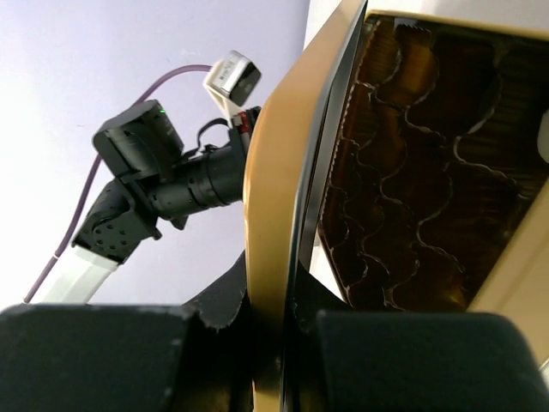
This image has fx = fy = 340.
Measured from the camera, the point at [442, 350] is three centimetres away.
The distance between the lens and the point at [55, 131] is sixty-five centimetres.
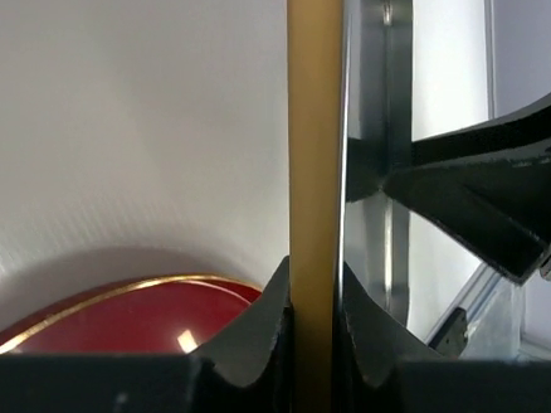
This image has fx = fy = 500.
Measured from the camera, the point at [189, 170] is twenty-eight centimetres away.
The distance between the lens and the point at [400, 185] is twenty-three centimetres.
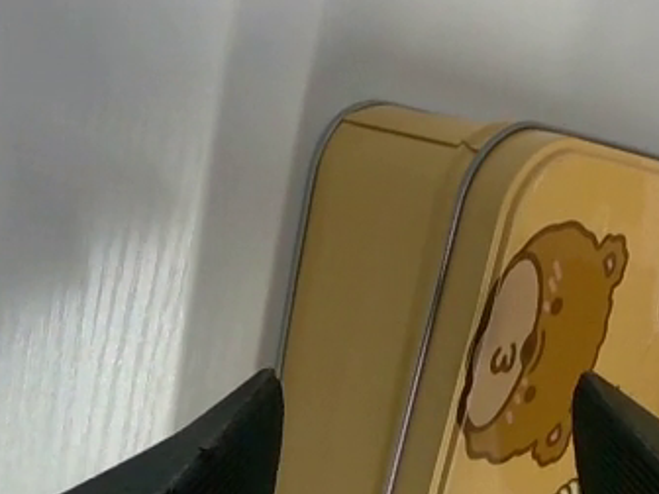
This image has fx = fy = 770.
Measured from the camera, the point at [387, 191] is eighteen centimetres away.
The distance between the lens and the point at [228, 257] is nineteen centimetres.
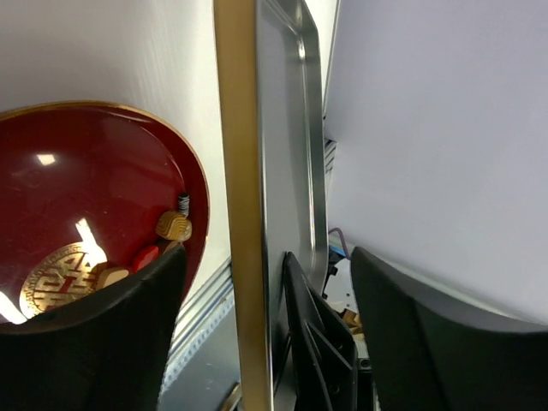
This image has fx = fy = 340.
Measured from the camera, the point at [76, 254] is twenty-seven centimetres away.
The distance between the lens and the point at [426, 152] is sixty-nine centimetres.
